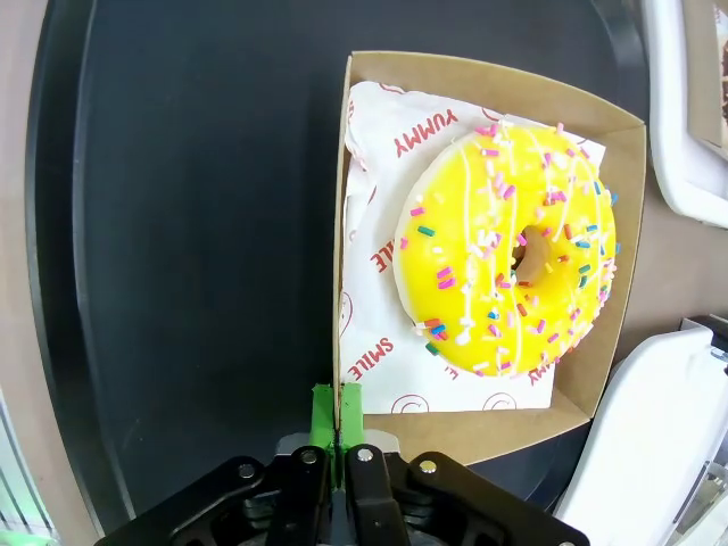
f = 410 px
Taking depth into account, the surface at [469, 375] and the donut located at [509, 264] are 0.047 metres apart.
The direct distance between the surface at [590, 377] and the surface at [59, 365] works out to 0.238 metres.
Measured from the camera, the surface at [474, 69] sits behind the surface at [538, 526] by 0.039 metres.
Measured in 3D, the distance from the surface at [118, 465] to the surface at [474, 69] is 0.215 metres.
